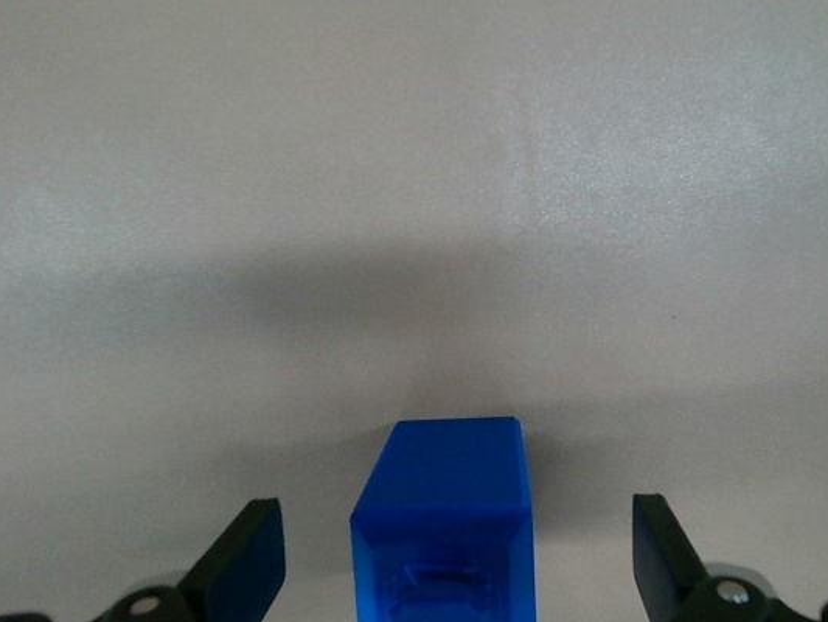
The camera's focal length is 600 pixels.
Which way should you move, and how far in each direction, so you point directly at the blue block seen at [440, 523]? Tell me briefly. Shift it 0.5 cm to the left and 0.4 cm down.
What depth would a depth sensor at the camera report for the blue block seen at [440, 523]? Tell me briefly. Looks like 14.7 cm.
